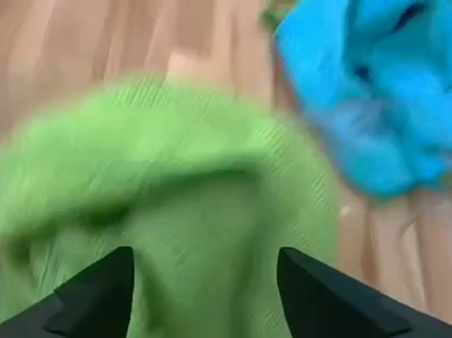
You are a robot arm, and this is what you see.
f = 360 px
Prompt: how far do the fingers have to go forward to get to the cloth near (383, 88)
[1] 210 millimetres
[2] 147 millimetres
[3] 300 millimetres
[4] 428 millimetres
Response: [1]

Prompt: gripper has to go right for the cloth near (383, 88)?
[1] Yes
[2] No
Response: [1]

